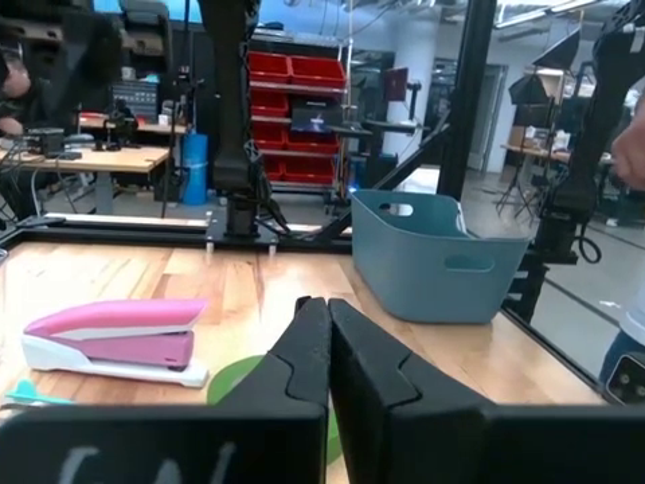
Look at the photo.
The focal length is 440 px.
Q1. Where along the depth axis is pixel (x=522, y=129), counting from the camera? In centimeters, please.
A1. About 481.6 centimeters.

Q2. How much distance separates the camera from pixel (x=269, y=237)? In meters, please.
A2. About 0.778 meters.

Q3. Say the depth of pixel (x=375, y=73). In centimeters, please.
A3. About 432.5 centimeters.

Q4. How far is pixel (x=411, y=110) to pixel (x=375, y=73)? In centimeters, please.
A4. About 76.0 centimeters.

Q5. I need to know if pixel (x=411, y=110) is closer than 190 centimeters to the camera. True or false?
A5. False.

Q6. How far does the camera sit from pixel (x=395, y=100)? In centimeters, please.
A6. About 383.2 centimeters.

